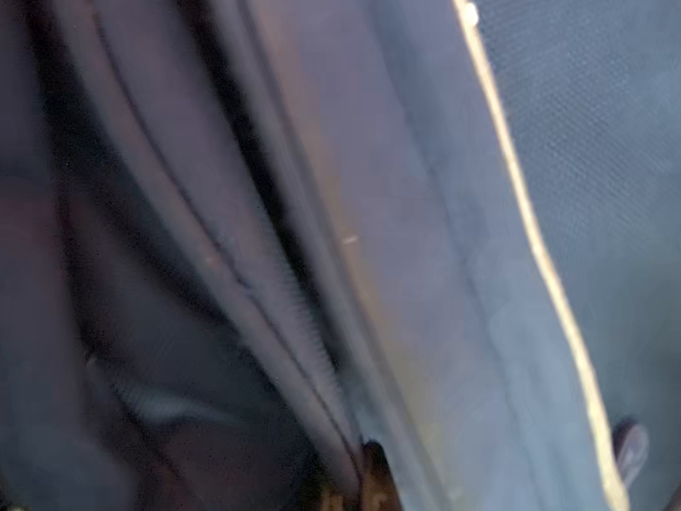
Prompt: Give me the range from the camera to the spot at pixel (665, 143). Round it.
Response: 5 inches

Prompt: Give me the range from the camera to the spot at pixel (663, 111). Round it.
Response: 5 inches

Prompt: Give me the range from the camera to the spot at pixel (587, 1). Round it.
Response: 4 inches

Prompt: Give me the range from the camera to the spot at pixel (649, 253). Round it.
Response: 5 inches

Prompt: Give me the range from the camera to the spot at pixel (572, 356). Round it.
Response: 4 inches

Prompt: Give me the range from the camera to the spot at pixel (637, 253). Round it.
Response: 5 inches

